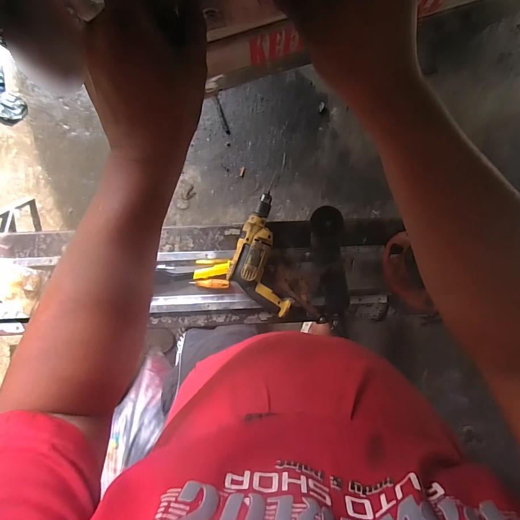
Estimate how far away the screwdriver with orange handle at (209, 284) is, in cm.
87.3
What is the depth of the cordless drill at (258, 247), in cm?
84.1
